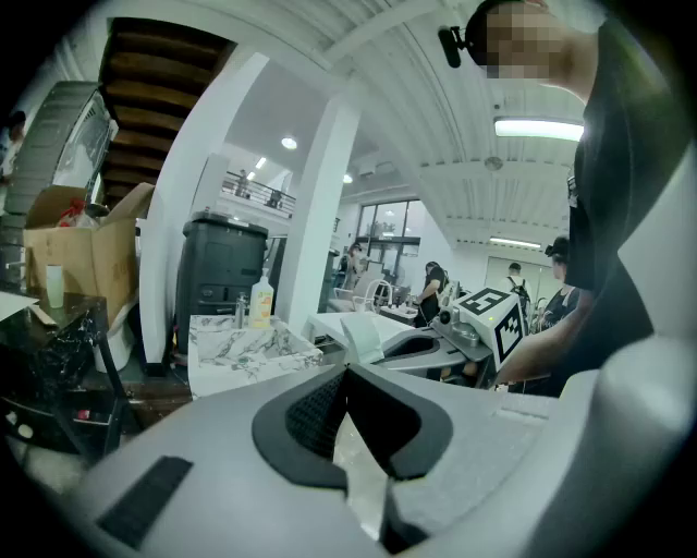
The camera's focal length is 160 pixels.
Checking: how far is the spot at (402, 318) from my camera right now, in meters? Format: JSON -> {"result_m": 1.867}
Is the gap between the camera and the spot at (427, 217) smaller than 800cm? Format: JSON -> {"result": true}
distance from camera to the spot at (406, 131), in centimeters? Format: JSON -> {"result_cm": 152.3}
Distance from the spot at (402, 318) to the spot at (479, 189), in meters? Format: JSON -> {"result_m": 2.452}
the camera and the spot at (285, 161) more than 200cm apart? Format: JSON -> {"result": true}
